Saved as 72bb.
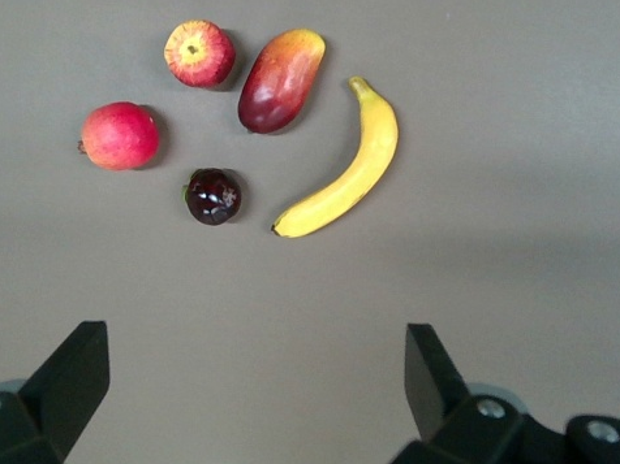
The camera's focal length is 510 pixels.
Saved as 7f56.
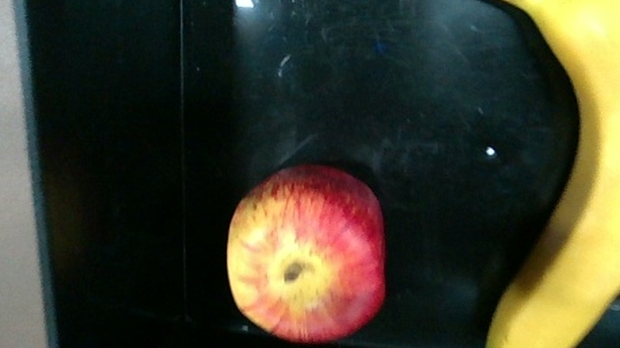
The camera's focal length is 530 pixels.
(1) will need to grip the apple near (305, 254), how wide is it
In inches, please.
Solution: Just about 2.4 inches.
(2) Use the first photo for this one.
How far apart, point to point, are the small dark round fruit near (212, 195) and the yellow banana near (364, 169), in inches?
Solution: Straight line: 6.4 inches.
